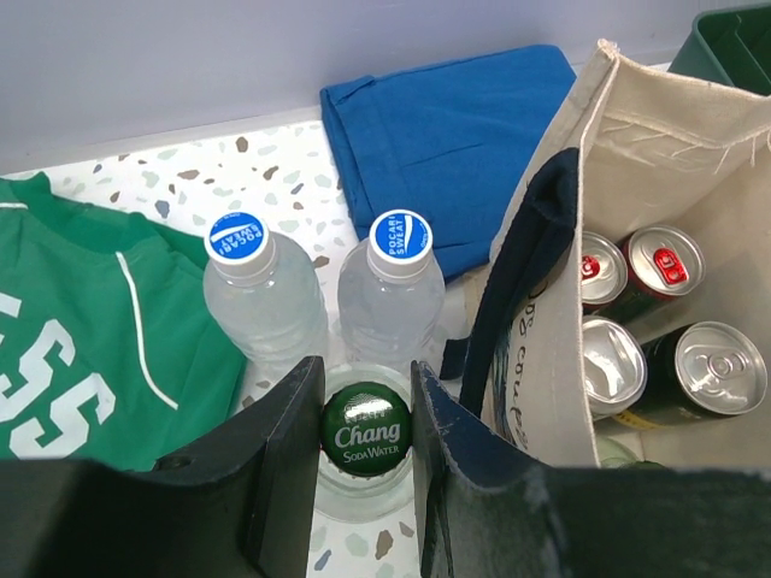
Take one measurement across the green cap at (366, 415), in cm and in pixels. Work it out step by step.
Actual size ≈ 2.5 cm
Endpoints: (366, 382), (366, 476)
Size in pixels = 476 − 382 = 94 px
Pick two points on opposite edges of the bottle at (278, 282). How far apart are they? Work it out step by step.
Actual size ≈ 6.0 cm
Endpoints: (215, 318), (313, 263)
Size in pixels = √((313 − 215)² + (318 − 263)²) = 112 px
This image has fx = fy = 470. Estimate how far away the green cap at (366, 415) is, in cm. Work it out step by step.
Depth = focal length × actual size / size in pixels = 470 × 2.5 / 94 = 12.5 cm
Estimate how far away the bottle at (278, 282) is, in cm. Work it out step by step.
Depth = focal length × actual size / size in pixels = 470 × 6.0 / 112 = 25.2 cm
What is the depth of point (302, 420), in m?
0.103
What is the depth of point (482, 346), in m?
0.267
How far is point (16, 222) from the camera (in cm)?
39.0
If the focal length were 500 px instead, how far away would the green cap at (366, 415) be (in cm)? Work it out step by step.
Depth = focal length × actual size / size in pixels = 500 × 2.5 / 94 = 13.3 cm
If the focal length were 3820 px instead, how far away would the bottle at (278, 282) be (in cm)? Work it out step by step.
Depth = focal length × actual size / size in pixels = 3820 × 6.0 / 112 = 204.6 cm
